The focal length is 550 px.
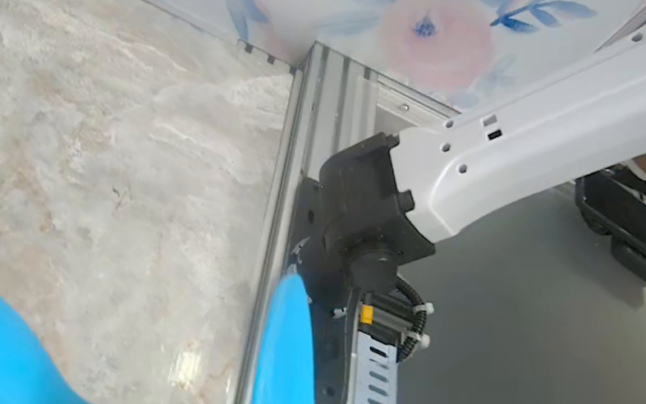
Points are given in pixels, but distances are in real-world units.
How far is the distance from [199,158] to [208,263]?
0.102 meters

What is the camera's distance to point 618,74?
0.340m

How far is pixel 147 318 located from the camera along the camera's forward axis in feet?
1.345

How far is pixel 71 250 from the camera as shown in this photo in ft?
1.327

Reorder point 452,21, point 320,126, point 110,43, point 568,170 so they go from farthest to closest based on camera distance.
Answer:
point 452,21 > point 320,126 > point 110,43 > point 568,170

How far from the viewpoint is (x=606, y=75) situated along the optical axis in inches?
13.54

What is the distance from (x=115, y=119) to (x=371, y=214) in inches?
10.03

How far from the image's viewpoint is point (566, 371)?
0.600 metres

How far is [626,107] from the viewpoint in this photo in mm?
336

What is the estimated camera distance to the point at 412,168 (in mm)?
382

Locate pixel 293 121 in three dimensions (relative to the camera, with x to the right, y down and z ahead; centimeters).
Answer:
(-3.7, -8.2, 59.6)

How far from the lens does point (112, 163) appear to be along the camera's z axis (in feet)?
1.505

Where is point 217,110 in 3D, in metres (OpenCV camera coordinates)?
(-0.112, -0.088, 0.550)

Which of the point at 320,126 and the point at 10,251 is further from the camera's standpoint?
the point at 320,126

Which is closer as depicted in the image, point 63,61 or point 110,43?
point 63,61

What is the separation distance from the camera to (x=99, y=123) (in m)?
0.472

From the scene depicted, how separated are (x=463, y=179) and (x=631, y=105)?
97 millimetres

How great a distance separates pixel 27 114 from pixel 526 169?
389mm

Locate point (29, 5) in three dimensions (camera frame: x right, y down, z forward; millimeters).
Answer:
(-290, -181, 497)

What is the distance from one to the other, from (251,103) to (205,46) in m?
0.082

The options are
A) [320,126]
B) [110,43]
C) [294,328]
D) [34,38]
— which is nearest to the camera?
[294,328]

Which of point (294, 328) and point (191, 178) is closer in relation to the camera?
point (294, 328)

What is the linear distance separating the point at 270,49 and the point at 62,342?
44.6cm
